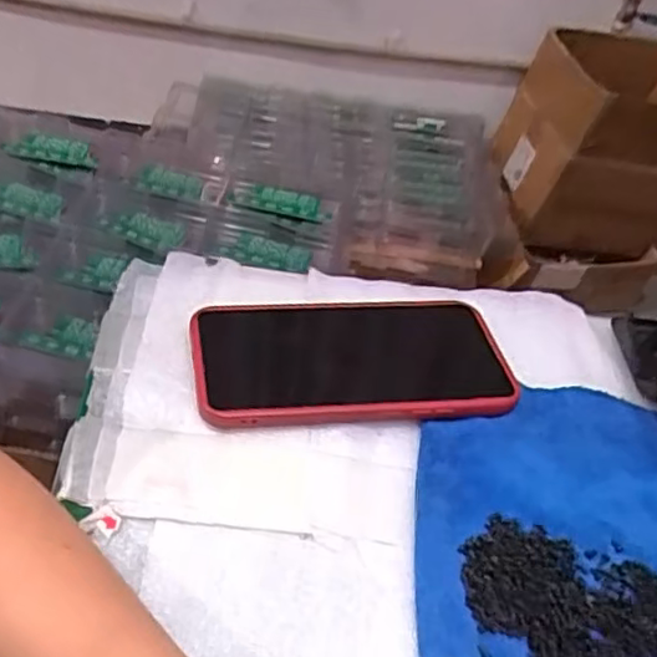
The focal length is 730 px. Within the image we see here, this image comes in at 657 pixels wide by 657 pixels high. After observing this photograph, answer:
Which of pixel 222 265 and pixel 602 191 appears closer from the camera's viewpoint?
pixel 222 265

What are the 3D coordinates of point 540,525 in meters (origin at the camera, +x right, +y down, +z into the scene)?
(0.095, 0.089, 0.340)

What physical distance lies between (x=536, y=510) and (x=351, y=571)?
0.093 m

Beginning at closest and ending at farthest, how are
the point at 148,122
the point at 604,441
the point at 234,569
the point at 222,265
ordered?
the point at 234,569 < the point at 604,441 < the point at 222,265 < the point at 148,122

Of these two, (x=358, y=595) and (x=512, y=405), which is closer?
(x=358, y=595)

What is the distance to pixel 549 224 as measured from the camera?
159.4 cm

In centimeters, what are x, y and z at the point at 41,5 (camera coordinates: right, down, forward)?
(-55.5, -62.6, 136.2)

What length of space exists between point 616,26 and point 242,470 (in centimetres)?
140.0

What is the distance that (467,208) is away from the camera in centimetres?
142.3

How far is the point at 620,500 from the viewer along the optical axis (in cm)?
36.1

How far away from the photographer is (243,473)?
1.090 ft

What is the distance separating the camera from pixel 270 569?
0.305 meters

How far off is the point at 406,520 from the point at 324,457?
0.047 meters

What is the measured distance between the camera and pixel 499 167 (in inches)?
62.23

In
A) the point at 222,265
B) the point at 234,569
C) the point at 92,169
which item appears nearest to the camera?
the point at 234,569

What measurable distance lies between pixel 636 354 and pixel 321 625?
10.27 inches

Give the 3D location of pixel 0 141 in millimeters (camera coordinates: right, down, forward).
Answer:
(-437, -250, 933)

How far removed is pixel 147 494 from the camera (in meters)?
0.318

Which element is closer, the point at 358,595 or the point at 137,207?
the point at 358,595

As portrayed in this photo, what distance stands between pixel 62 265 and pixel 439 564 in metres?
0.622

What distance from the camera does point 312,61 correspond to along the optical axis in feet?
5.300

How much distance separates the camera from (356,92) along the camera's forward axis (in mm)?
1669

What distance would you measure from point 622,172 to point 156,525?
1294 millimetres
